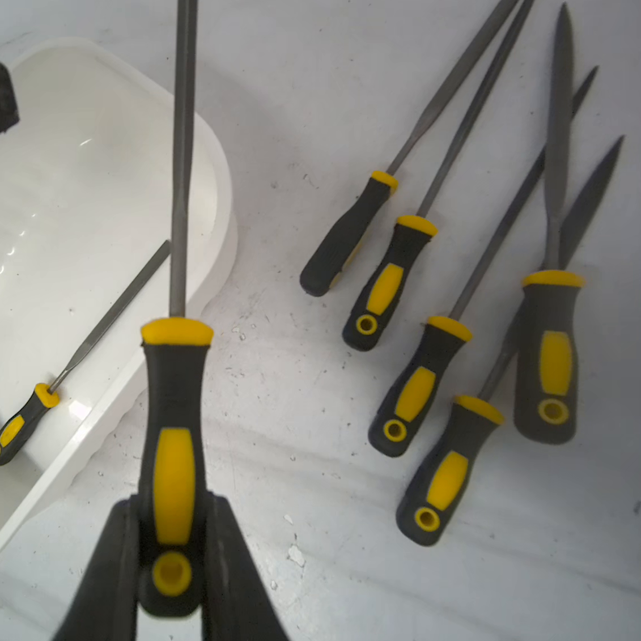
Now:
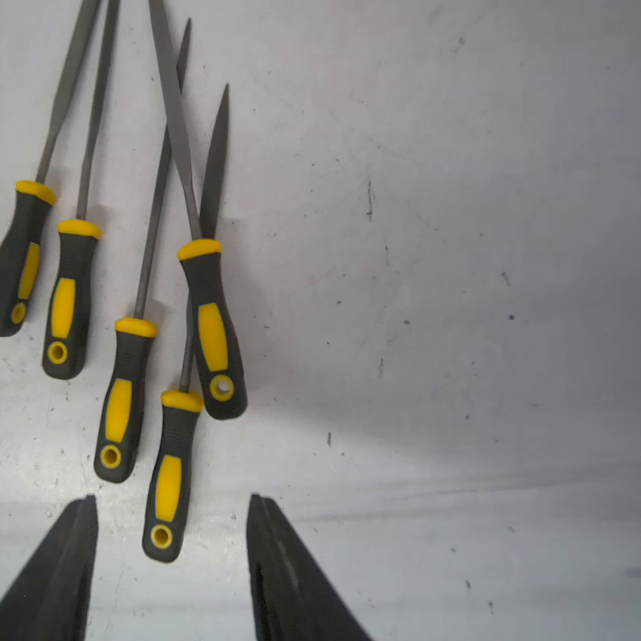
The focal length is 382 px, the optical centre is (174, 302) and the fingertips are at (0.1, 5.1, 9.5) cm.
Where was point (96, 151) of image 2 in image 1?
[453, 163]
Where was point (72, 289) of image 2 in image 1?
[399, 275]
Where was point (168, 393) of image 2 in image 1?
[466, 396]
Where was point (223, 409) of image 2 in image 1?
[543, 431]
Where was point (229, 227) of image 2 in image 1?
[581, 269]
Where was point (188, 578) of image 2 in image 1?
[422, 571]
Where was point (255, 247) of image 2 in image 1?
[607, 296]
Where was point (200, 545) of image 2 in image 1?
[447, 546]
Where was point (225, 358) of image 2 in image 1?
[565, 385]
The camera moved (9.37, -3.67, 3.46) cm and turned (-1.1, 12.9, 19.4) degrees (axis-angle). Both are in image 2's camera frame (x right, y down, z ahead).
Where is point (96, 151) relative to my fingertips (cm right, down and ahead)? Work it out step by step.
In image 1: (453, 163)
Lens distortion: small
Without the rotation = (453, 163) rotated by (1.1, -12.9, -19.4) degrees = (287, 107)
Shift in x = 287 − 96 = 191 px
Pixels from centre = 287 − 174 = 113 px
Depth = (focal length × move right − pixels from centre × move ahead) / shift = (382 × 9.37 − 113 × 3.46) / 191 = (3579.34 − 390.98) / 191 = 3188.36 / 191 = 16.7 cm
Right of the camera ≈ -3.4 cm
Down from the camera ≈ -6.2 cm
From the fingertips = (right, down, depth) − fingertips = (-3.4, -6.2, 16.7) − (0.1, 5.1, 9.5) = (-3.5, -11.3, 7.2) cm
If I closed now, would that point be between the fingertips? no
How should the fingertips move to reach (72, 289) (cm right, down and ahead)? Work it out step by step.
In image 1: (399, 275)
Lens distortion: small
Without the rotation = (399, 275) rotated by (1.1, -12.9, -19.4) degrees = (277, 217)
Shift in x = 277 − 72 = 205 px
Pixels from centre = 277 − 174 = 103 px
Depth = (focal length × move right − pixels from centre × move ahead) / shift = (382 × 9.37 − 103 × 3.46) / 205 = (3579.34 − 356.38) / 205 = 3222.96 / 205 = 15.7 cm
Right of the camera = (x − centre x) × depth / focal length = (72 − 174) × 15.7 / 382 = -4.2 cm
Down from the camera = (y − centre y) × depth / focal length = (289 − 302) × 15.7 / 382 = -0.5 cm
From the fingertips = (right, down, depth) − fingertips = (-4.2, -0.5, 15.7) − (0.1, 5.1, 9.5) = (-4.3, -5.6, 6.2) cm
If I closed now, would that point be between the fingertips? no
